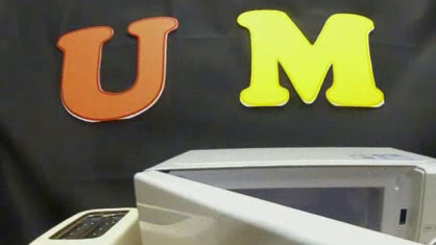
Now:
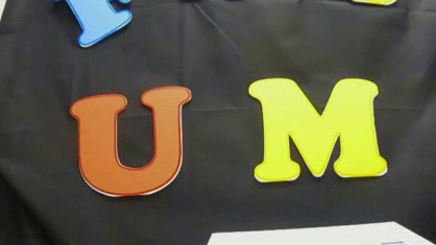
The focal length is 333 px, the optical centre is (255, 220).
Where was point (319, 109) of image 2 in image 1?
[311, 39]
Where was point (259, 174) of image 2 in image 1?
[245, 98]
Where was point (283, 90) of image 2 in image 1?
[273, 20]
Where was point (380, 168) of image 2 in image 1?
[376, 99]
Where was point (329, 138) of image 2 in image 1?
[321, 66]
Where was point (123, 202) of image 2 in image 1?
[101, 127]
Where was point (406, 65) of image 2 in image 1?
[403, 6]
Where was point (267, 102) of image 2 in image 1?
[256, 30]
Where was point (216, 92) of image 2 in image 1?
[204, 22]
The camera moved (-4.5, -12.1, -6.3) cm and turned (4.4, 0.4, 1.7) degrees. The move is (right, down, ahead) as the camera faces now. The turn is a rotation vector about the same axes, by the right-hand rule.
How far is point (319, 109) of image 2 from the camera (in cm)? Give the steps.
Same point in image 1: (311, 39)
Lens distortion: too large to triangulate
Estimated depth ≈ 77.7 cm
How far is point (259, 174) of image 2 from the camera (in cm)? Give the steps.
Same point in image 1: (245, 98)
Lens distortion: too large to triangulate
Estimated depth ≈ 79.0 cm
